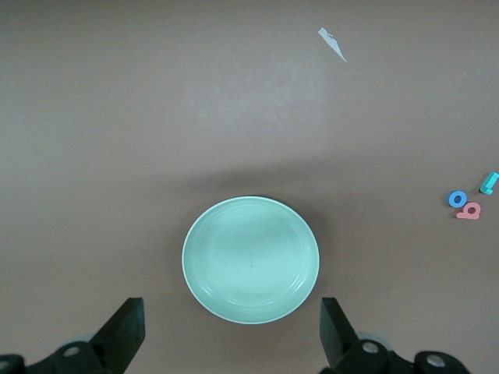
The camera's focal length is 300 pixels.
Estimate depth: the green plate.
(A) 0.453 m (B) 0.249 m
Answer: (A) 0.453 m
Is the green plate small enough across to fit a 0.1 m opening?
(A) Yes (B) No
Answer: (B) No
